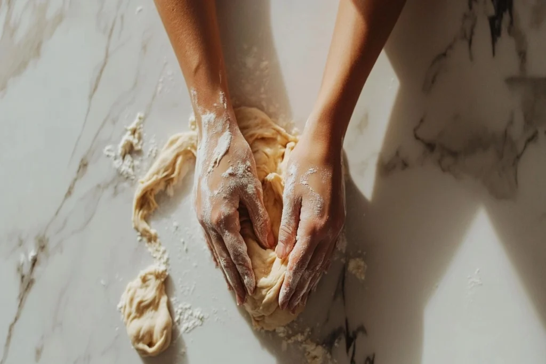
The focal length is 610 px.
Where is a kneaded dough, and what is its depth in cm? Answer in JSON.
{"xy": [272, 184], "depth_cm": 54.3}
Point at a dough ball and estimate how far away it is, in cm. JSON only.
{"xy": [148, 312], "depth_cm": 57.5}
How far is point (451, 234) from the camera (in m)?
0.559
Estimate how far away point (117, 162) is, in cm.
59.4
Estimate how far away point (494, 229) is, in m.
0.555
